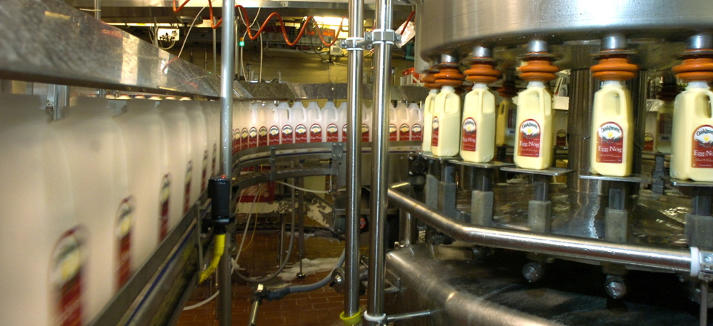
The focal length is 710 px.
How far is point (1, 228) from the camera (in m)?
0.78
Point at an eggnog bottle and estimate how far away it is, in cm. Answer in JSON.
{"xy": [99, 197], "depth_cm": 94.5}
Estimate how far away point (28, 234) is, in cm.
80.5
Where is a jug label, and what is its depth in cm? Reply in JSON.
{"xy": [123, 242], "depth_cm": 103.8}
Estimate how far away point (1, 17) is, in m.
0.68
